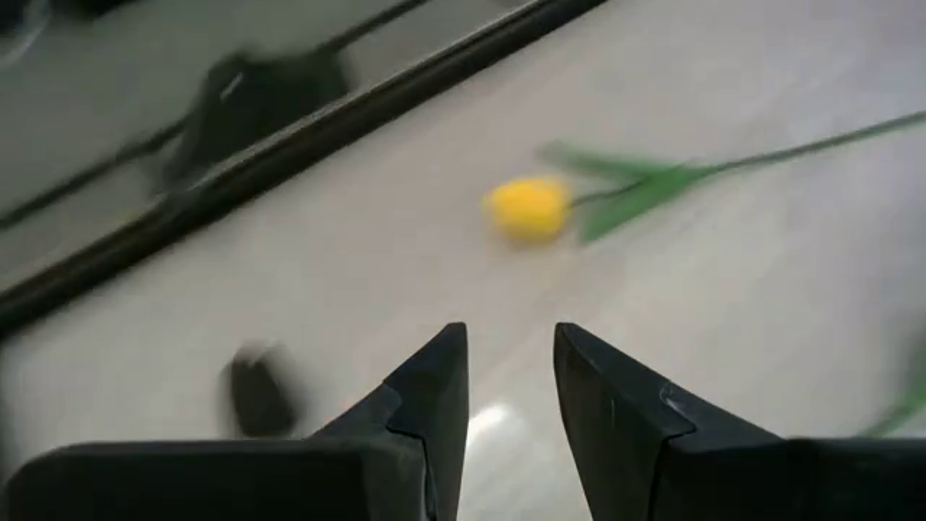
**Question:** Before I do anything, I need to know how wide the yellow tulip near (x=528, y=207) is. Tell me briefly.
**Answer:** Somewhere near 4.7 centimeters.

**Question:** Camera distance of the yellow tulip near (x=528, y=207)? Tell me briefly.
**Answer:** 26.9 centimeters from the camera.

